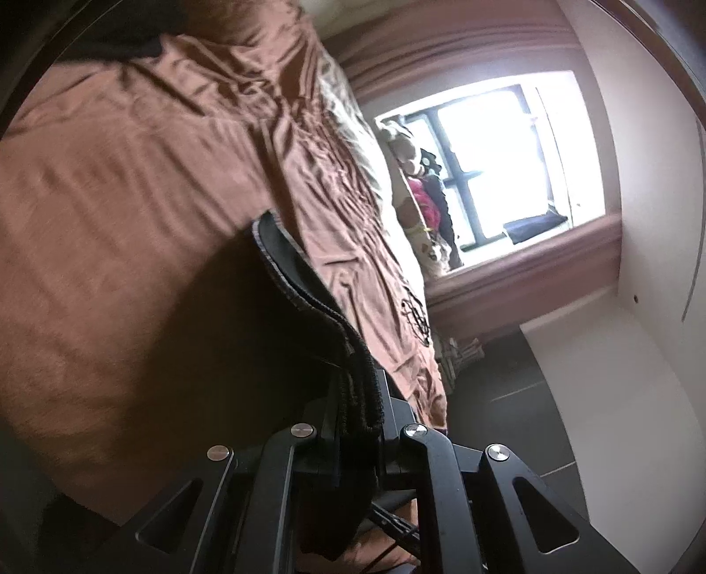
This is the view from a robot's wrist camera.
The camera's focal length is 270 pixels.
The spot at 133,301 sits 13.6 centimetres from the camera.
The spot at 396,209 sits 171.9 centimetres from the camera.
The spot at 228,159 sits 29.1 centimetres from the camera.
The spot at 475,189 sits 238.3 centimetres from the camera.
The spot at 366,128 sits 120.4 centimetres from the camera.
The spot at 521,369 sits 178.4 centimetres from the camera.
